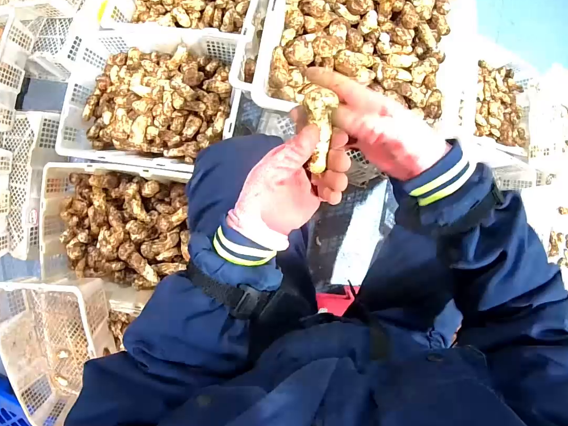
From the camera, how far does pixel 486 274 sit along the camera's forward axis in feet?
0.894

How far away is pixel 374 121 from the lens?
0.267 meters

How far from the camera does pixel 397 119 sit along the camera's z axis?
10.96 inches

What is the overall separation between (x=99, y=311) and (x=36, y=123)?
532 millimetres

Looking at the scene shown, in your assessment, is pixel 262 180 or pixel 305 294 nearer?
pixel 262 180

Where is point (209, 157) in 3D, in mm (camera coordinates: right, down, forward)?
(-99, -75, 421)

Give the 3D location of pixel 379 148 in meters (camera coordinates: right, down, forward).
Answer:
(0.088, -0.060, 0.285)

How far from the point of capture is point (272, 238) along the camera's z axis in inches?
12.47

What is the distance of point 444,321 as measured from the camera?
1.471 ft

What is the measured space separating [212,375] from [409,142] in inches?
11.51

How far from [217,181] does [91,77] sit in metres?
0.673

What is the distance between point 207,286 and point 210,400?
11.4 cm

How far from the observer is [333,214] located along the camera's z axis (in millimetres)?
919

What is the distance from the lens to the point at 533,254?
9.83 inches

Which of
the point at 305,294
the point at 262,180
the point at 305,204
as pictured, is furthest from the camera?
the point at 305,294

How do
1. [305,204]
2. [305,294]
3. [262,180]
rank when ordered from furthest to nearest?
1. [305,294]
2. [305,204]
3. [262,180]

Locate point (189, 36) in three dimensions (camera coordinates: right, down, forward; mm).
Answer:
(-235, -450, 704)

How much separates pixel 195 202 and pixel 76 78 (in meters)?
0.619

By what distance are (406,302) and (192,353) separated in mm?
371

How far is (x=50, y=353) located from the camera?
67.6cm

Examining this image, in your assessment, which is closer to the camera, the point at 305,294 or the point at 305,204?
the point at 305,204

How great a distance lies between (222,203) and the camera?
1.296 feet
